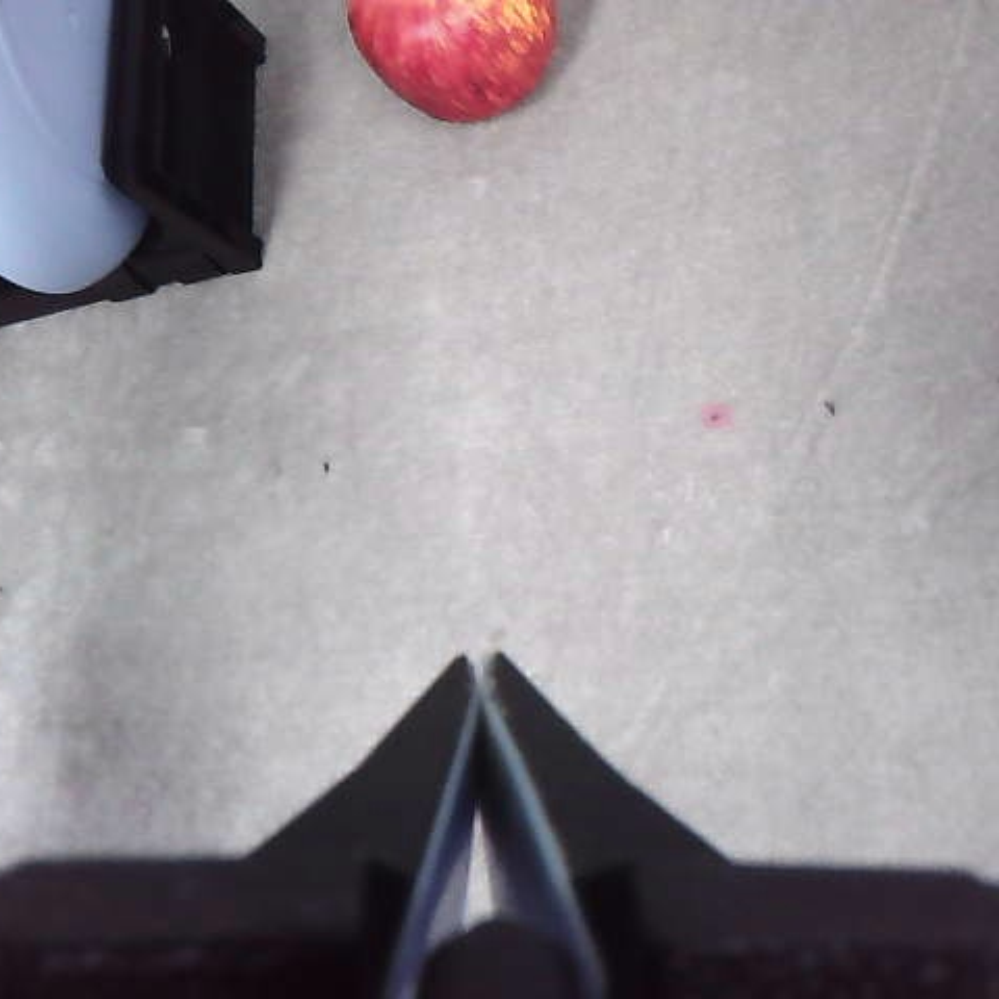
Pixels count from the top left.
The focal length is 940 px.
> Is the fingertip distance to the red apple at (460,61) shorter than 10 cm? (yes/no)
No
